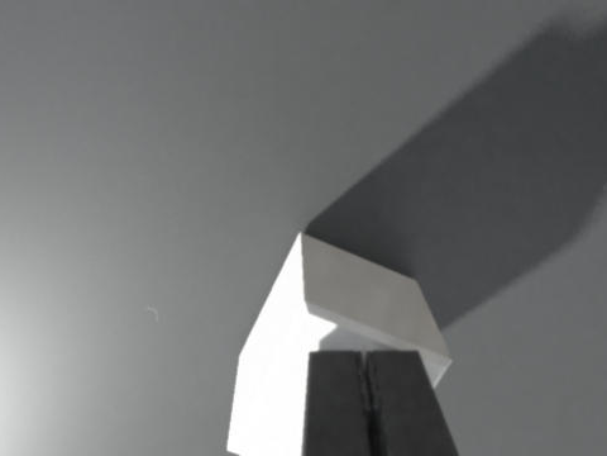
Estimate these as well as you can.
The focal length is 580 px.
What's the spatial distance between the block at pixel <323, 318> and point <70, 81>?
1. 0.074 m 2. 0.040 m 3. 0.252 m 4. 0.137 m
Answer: 1
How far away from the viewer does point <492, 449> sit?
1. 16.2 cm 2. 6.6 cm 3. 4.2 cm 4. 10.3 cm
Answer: 1
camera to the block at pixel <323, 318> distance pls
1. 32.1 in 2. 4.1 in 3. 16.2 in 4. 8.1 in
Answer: 2
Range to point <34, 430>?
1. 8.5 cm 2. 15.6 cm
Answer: 2
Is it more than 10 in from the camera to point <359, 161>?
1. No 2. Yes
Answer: 1
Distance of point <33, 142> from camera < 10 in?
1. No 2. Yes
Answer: 2
